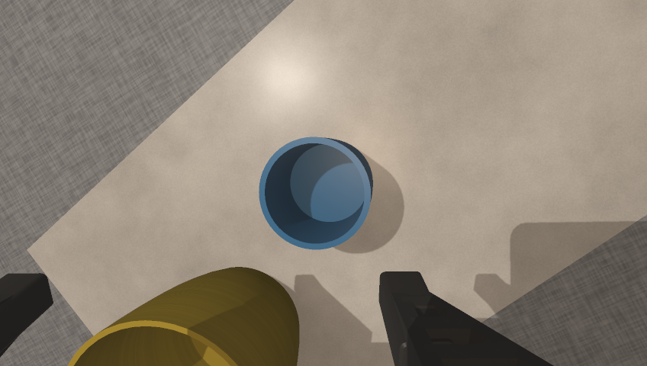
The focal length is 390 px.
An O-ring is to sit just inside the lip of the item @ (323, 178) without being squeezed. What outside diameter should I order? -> 4.6 centimetres
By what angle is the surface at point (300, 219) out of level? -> 89 deg
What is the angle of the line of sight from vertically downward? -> 11 deg
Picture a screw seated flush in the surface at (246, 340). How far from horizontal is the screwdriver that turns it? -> 1 deg
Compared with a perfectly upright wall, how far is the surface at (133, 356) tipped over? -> 4 deg
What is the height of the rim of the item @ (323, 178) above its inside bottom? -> 4.7 centimetres
